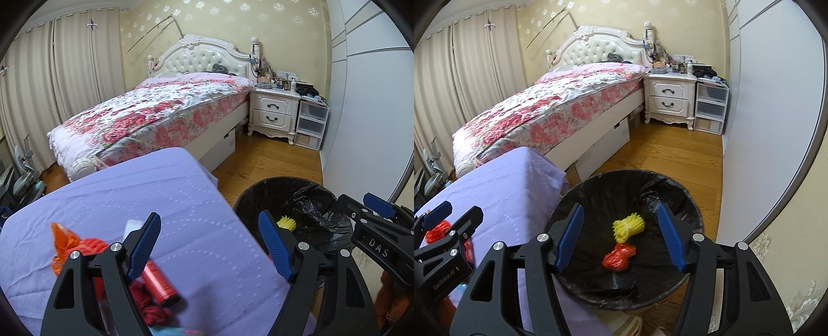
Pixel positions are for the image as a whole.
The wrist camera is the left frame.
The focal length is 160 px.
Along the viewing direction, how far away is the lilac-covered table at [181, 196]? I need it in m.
0.235 m
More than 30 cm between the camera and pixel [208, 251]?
no
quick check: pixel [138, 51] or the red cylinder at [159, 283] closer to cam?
the red cylinder at [159, 283]
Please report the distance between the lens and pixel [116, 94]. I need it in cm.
234.9 cm
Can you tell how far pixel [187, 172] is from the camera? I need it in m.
0.281 m
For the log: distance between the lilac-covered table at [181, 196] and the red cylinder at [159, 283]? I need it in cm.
13.5 cm
